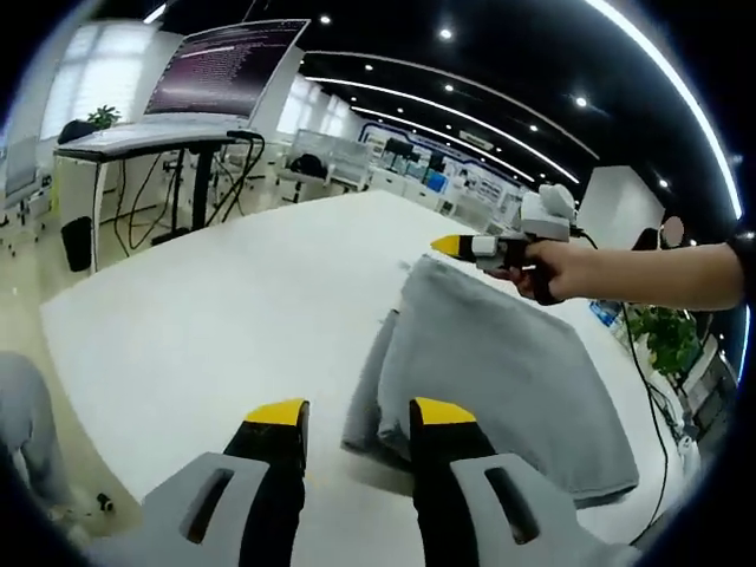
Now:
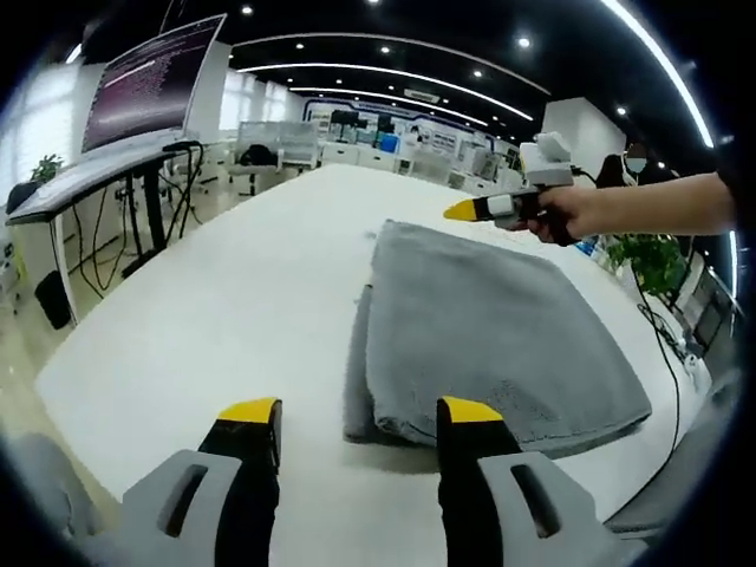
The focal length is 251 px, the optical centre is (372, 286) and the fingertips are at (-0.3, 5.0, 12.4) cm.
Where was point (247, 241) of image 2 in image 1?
[286, 243]
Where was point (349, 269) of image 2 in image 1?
[379, 292]
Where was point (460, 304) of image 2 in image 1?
[475, 346]
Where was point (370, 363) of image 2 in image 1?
[383, 378]
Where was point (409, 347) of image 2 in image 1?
[421, 374]
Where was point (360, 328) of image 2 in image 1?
[380, 346]
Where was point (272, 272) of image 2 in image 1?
[305, 277]
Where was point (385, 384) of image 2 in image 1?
[395, 400]
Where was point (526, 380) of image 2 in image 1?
[521, 428]
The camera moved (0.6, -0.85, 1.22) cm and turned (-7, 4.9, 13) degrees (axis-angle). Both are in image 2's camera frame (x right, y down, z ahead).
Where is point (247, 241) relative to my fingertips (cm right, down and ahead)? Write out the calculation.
Match in image 1: (286, 243)
Lens distortion: too large to triangulate
Depth by eye ≈ 26.9 cm
Right of the camera ≈ -14.9 cm
Down from the camera ≈ -5.3 cm
From the fingertips = (right, down, depth) − fingertips = (-14.9, -5.3, 26.9) − (-0.3, 5.0, 12.4) = (-14.6, -10.3, 14.5) cm
If I closed now, would that point be between the fingertips? no
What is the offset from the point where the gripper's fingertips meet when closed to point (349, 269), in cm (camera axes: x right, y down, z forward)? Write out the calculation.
Match in image 1: (379, 292)
Lens distortion: small
Without the rotation = (379, 292) rotated by (7, -4.9, -13) degrees = (355, 262)
Parallax in y = 262 − 269 = -7 px, too small to triangulate
Depth by eye ≈ 25.8 cm
Right of the camera = (x − centre x) × depth / focal length = (349 − 372) × 25.8 / 251 = -2.4 cm
Down from the camera = (y − centre y) × depth / focal length = (269 − 286) × 25.8 / 251 = -1.7 cm
From the fingertips = (right, down, depth) − fingertips = (-2.4, -1.7, 25.8) − (-0.3, 5.0, 12.4) = (-2.1, -6.7, 13.4) cm
If I closed now, would that point be between the fingertips? no
